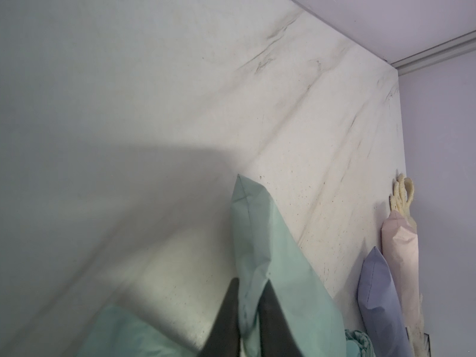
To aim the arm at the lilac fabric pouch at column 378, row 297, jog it 15.8 cm right and 15.5 cm down.
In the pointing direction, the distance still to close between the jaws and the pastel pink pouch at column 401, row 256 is 17.3 cm.
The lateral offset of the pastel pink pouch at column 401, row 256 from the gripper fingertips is 24.0 cm right.
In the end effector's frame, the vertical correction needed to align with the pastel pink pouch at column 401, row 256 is 16.9 cm down.
